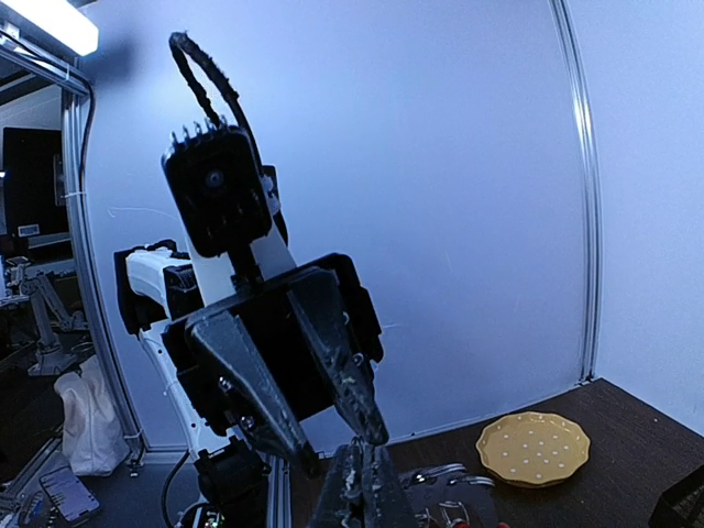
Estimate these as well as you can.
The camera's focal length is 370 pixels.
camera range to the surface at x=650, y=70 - 47.7 cm
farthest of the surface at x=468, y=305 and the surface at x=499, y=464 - the surface at x=468, y=305
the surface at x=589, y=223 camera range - 71.2 cm
